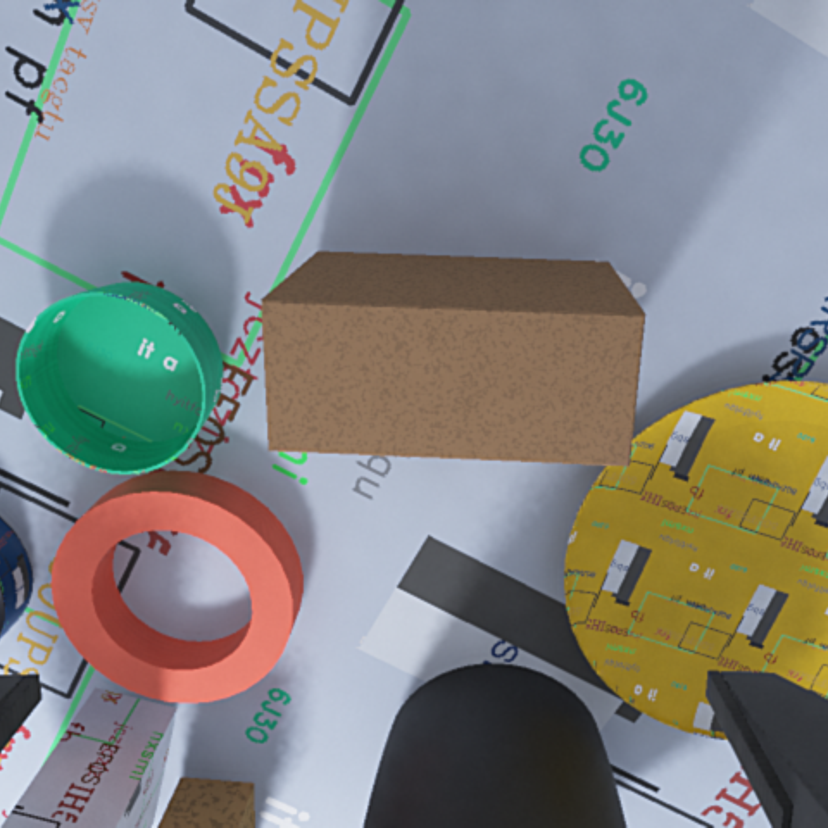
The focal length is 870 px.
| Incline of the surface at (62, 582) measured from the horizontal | 0° |
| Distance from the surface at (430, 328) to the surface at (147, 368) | 169 millimeters |
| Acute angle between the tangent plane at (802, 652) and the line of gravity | 90° |
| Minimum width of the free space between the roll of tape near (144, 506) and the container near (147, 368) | 13 millimeters |
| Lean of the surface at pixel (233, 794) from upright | 0° |
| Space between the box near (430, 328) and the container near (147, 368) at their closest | 42 millimeters |
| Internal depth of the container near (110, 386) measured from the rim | 29 millimeters |
